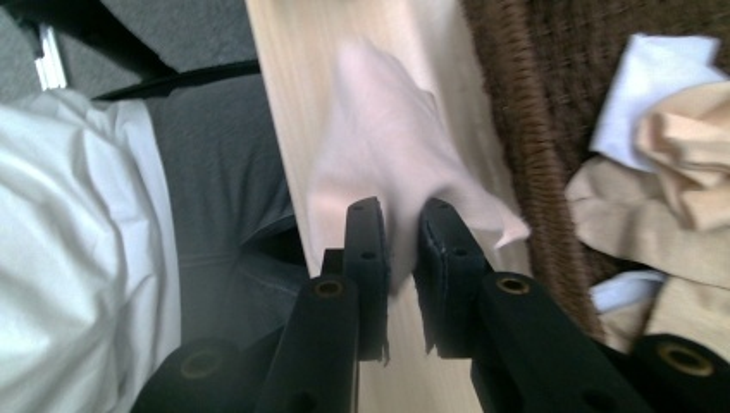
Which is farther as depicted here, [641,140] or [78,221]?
[78,221]

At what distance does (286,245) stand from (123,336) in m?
0.201

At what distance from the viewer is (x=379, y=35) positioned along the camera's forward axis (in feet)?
0.950

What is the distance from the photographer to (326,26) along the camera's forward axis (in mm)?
296

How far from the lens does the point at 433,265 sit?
0.278ft

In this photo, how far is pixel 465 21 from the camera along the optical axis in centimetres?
27.9

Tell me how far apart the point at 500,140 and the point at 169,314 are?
36.7 cm

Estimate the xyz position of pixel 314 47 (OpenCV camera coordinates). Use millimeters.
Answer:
(-40, -127, 298)

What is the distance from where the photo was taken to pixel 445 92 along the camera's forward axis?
0.281 metres

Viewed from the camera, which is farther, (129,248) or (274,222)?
(274,222)

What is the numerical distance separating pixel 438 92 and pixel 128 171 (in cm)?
31.3

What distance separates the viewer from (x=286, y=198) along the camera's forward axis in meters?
0.430

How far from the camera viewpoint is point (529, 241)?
0.853 ft

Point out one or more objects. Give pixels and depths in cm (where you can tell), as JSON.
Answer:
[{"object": "basket", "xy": [517, 129], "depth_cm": 18.8}, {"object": "cloth", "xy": [379, 129]}]

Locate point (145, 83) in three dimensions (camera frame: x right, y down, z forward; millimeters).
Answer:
(-307, -172, 521)

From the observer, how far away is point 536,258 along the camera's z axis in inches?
9.73

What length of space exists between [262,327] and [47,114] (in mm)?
314

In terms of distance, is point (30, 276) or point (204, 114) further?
point (204, 114)
